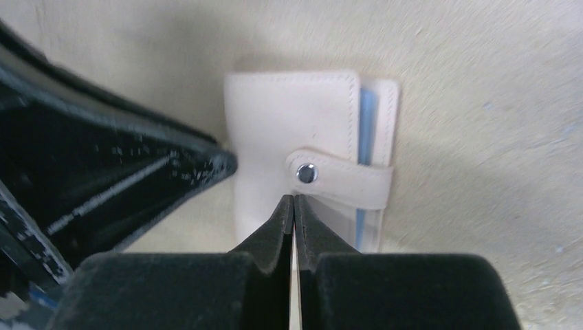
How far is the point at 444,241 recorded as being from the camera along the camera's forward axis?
0.16 m

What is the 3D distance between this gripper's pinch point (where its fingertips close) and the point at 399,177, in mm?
55

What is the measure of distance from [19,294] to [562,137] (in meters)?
0.21

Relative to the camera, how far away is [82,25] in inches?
6.79

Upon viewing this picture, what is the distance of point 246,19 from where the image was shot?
0.482 ft

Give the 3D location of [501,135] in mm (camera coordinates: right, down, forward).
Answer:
(93, -16, 135)

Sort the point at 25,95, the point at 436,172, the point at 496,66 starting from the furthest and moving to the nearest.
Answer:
the point at 436,172
the point at 496,66
the point at 25,95

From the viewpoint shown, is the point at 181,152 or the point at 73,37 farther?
the point at 73,37

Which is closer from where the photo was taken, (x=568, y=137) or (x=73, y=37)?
(x=568, y=137)

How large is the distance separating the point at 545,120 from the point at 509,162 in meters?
0.02

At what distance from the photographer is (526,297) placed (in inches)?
6.18

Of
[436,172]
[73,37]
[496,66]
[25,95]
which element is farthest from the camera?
[73,37]

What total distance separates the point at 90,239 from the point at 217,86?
3.74 inches

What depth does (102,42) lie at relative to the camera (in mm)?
173

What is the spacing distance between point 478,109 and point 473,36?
0.103ft

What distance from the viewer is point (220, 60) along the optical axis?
0.16 metres

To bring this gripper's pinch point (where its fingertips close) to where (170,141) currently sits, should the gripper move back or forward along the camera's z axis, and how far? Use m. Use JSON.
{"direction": "back", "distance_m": 0.028}

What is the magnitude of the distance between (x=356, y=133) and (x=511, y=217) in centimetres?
8.8

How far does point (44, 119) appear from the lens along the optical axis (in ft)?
0.29

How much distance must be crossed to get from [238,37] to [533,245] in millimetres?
182

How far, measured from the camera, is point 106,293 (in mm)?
31

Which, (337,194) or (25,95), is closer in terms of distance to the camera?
(25,95)

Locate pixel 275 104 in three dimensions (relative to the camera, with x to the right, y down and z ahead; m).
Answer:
(-0.010, -0.031, 0.142)

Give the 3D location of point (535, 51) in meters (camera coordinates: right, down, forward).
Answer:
(0.098, -0.049, 0.121)

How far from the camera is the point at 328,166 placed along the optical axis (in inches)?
5.67

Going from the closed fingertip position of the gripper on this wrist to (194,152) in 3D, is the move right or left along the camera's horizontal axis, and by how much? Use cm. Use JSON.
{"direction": "left", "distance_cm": 4.4}

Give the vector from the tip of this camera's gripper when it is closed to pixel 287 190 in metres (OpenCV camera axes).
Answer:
(-0.003, -0.004, 0.006)
